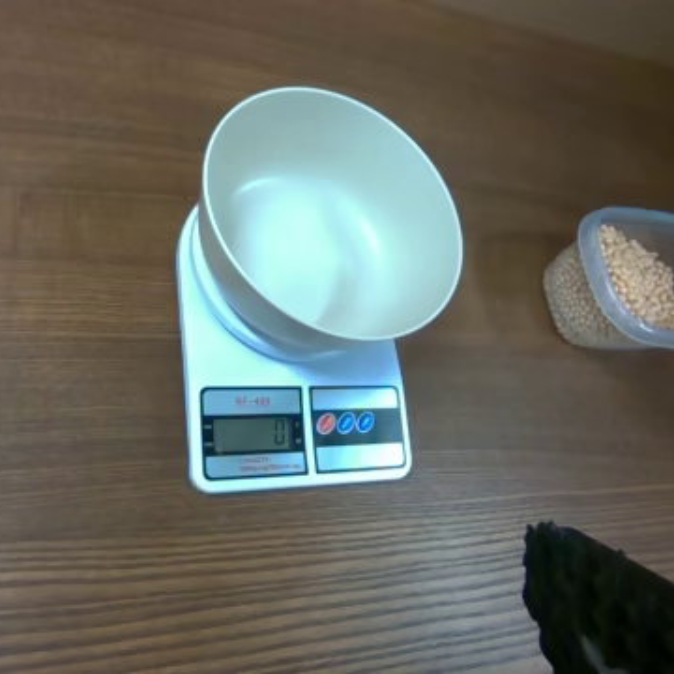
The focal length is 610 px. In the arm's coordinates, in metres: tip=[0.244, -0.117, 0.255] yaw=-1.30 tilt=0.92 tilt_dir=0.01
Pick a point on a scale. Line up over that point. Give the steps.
Scale: pixel (296, 412)
Spot straight below the gripper: (94, 589)
Gap right in the image: about 0.111 m
Gap up in the image: about 0.106 m
Image right, in the arm's axes = (cos(yaw), sin(yaw)) = (cos(-1.30), sin(-1.30)) = (0.267, -0.964)
Image up, in the arm's axes = (-sin(yaw), cos(yaw)) = (0.964, 0.267)
Move = gap right * image right + gap up * image up = 0.111 * (0.267, -0.964) + 0.106 * (0.964, 0.267) = (0.132, -0.079) m
New position = tip + move = (0.244, -0.117) + (0.132, -0.079) = (0.376, -0.196) m
Length of the move = sqrt(0.132^2 + (-0.079)^2) = 0.154 m
Lined up before the move (within 0.02 m)? 0.154 >= 0.02, so no
